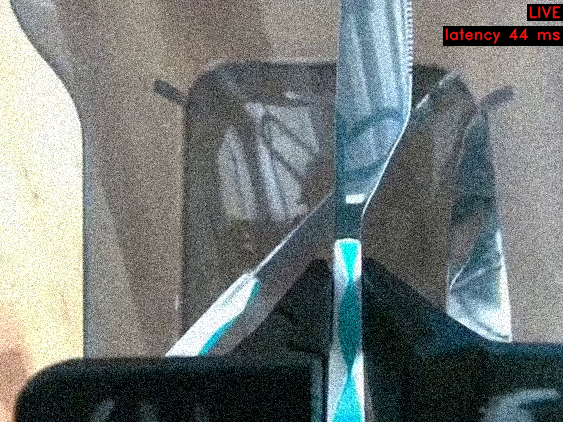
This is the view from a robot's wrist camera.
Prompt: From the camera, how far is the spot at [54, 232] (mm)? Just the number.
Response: 176

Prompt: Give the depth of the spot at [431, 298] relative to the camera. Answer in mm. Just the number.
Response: 155

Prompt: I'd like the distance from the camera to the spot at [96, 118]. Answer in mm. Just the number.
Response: 171

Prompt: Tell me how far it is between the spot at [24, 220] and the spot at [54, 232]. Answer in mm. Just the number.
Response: 15

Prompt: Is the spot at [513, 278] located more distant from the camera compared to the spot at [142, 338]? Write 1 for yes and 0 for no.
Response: 0

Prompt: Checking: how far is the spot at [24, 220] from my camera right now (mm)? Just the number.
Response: 178

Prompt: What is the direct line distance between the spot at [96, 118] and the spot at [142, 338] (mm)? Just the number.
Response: 99

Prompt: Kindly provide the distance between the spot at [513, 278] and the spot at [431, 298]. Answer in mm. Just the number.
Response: 35

